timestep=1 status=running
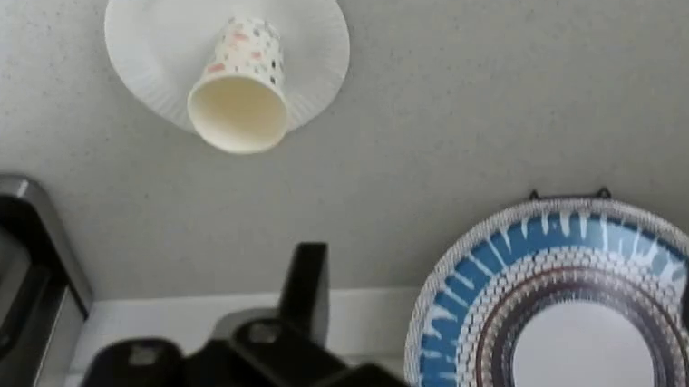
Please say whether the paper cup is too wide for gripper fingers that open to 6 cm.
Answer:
yep
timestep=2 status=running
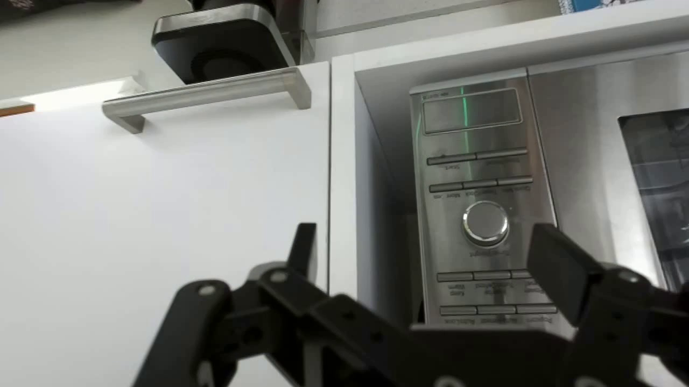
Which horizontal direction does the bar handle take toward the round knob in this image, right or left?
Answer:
right
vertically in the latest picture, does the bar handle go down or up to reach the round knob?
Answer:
down
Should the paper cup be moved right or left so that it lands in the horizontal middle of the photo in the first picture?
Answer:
right
